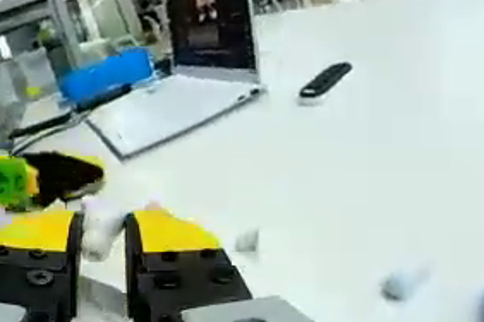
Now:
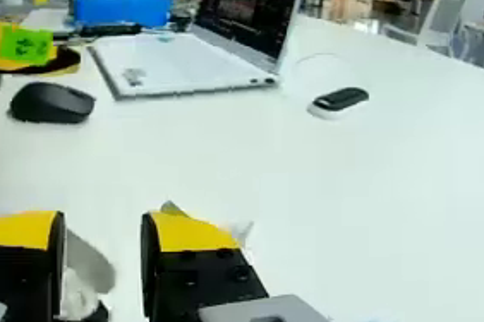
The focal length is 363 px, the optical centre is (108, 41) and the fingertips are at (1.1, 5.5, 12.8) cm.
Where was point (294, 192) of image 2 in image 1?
[295, 188]
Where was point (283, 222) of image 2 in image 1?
[295, 220]
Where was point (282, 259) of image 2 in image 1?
[294, 255]
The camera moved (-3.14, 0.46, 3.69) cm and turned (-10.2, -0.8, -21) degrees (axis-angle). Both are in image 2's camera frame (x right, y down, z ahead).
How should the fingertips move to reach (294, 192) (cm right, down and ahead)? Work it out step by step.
Same point in image 1: (295, 188)
Lens distortion: too large to triangulate
Estimated depth ~ 25.3 cm
Right of the camera ~ 15.4 cm
Down from the camera ~ 12.6 cm
Offset = (right, down, depth) - fingertips = (15.4, 12.6, 25.3) - (1.1, 5.5, 12.8) = (14.3, 7.1, 12.5) cm
Between the fingers? no
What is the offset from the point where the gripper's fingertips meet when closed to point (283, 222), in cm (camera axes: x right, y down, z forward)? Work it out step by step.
Same point in image 1: (295, 220)
Lens distortion: too large to triangulate
Estimated depth ~ 21.7 cm
Right of the camera ~ 12.7 cm
Down from the camera ~ 13.2 cm
Offset = (right, down, depth) - fingertips = (12.7, 13.2, 21.7) - (1.1, 5.5, 12.8) = (11.6, 7.7, 8.9) cm
Between the fingers? no
